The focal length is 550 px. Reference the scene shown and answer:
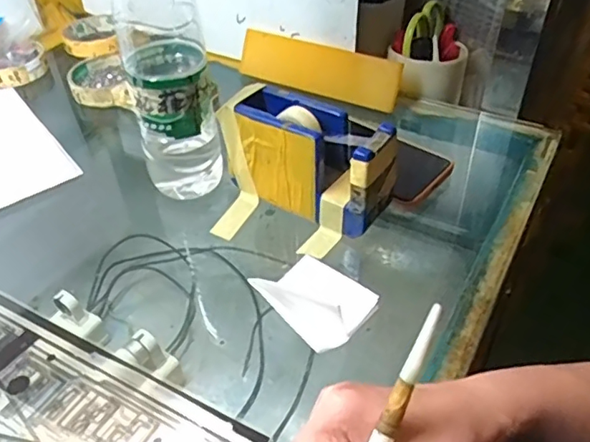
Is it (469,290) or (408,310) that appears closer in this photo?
(469,290)

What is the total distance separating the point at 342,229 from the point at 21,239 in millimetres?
398

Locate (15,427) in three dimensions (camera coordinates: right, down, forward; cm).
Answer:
(-16.2, 12.0, 31.7)

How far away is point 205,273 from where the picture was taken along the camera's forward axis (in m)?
0.64

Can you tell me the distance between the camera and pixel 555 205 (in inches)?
51.70

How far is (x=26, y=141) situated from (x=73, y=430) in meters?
0.34

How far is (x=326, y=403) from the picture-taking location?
259 mm

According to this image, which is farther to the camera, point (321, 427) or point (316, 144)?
point (316, 144)

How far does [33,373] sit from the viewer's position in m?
0.34

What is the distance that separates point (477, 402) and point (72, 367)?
0.794 ft

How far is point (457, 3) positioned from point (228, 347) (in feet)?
1.46

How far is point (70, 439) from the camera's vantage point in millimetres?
310

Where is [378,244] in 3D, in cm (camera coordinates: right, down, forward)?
(9.9, 2.8, 65.5)

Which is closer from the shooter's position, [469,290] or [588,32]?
[469,290]

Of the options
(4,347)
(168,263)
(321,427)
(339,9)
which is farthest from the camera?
(168,263)

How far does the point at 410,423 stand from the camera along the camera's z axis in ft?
0.82

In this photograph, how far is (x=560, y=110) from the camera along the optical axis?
1.09 meters

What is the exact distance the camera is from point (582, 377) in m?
0.29

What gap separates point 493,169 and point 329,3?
0.24m

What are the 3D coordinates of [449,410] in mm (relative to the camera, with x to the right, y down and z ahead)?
(73, 90, 262)

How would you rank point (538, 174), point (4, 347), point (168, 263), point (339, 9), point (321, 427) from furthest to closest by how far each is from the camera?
1. point (168, 263)
2. point (339, 9)
3. point (538, 174)
4. point (4, 347)
5. point (321, 427)

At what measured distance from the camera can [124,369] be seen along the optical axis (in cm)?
34.5

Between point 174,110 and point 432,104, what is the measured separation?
295mm
